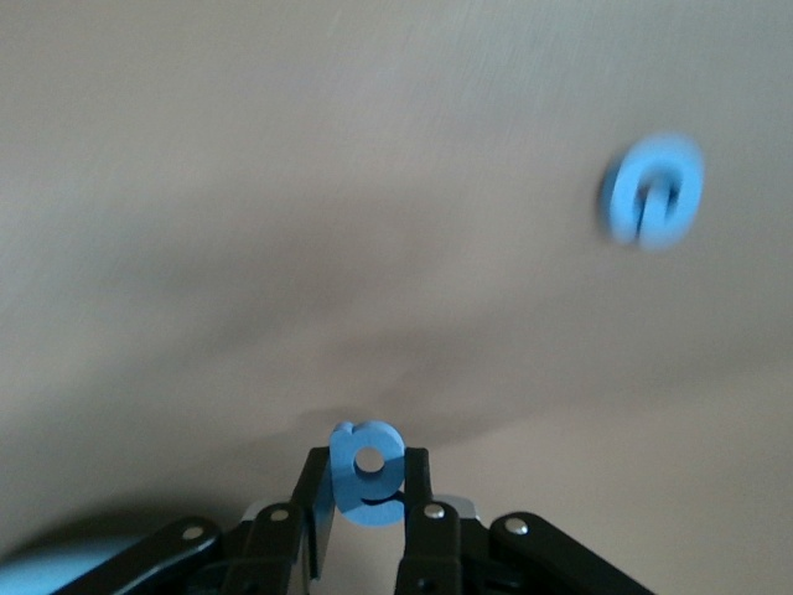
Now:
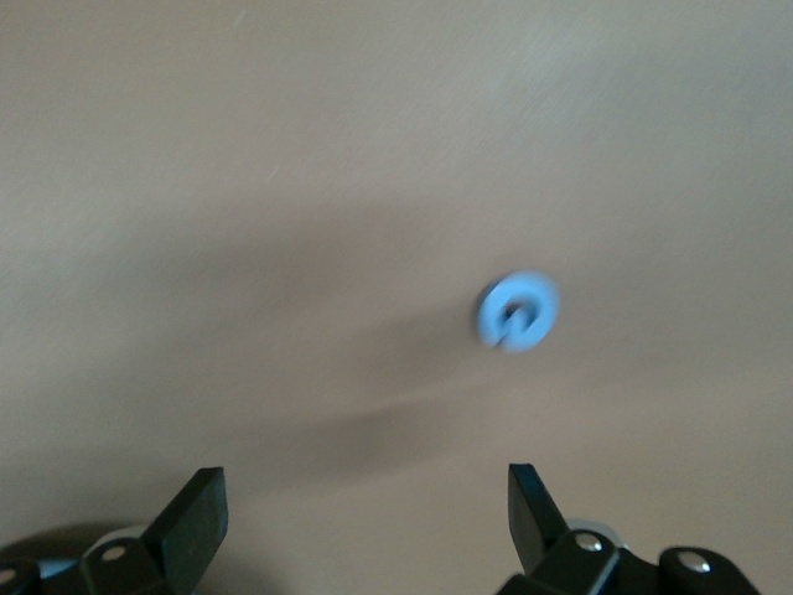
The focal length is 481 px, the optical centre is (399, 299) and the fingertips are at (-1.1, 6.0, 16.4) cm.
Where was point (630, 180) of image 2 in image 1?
out of view
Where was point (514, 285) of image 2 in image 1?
[645, 157]
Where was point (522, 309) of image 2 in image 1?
[659, 186]
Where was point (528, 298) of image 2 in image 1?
[664, 169]
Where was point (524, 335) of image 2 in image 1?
[667, 220]
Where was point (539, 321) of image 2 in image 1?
[683, 197]
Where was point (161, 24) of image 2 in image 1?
out of view
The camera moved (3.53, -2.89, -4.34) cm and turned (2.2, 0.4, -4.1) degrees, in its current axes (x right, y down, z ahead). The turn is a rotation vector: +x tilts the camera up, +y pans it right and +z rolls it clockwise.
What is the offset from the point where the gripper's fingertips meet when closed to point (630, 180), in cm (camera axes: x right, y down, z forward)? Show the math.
Match in image 1: out of view, so can't triangulate
Depth ~ 20.3 cm
Right of the camera = (x - centre x) * depth / focal length = (630 - 399) * 20.3 / 481 = 9.7 cm
Down from the camera = (y - centre y) * depth / focal length = (180 - 299) * 20.3 / 481 = -5.0 cm
From the fingertips = (right, down, depth) - fingertips = (9.7, -5.0, 20.3) - (-1.1, 6.0, 16.4) = (10.8, -11.0, 3.9) cm
Would closing now pinch that exact spot? no
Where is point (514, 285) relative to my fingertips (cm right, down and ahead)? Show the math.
Match in image 1: (645, 157)
Lens distortion: small
Without the rotation = (645, 157) rotated by (-2.2, -0.4, 4.1) degrees = (647, 195)
Disparity in x = 647 - 514 = 133 px
Pixels from centre = 647 - 399 = 248 px
Depth = (focal length * move right - pixels from centre * move ahead) / disparity = (481 * 3.53 - 248 * (-4.34)) / 133 = (1697.93 - (-1076.32)) / 133 = 2774.25 / 133 = 20.9 cm
Right of the camera = (x - centre x) * depth / focal length = (514 - 399) * 20.9 / 481 = 5.0 cm
Down from the camera = (y - centre y) * depth / focal length = (285 - 299) * 20.9 / 481 = -0.6 cm
From the fingertips = (right, down, depth) - fingertips = (5.0, -0.6, 20.9) - (-1.1, 6.0, 16.4) = (6.1, -6.6, 4.5) cm
Would closing now pinch that exact spot? no
